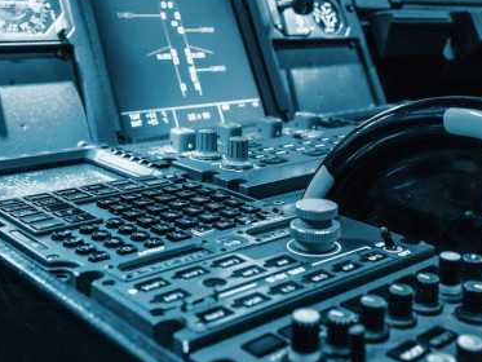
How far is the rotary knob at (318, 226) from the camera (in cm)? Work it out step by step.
Endpoints: (315, 198), (315, 254)
Real span ~ 2.6 cm
Span in pixels = 254 - 198 = 56 px
Focal length ~ 730 px
Depth = focal length * real span / span in pixels = 730 * 2.6 / 56 = 33.9 cm
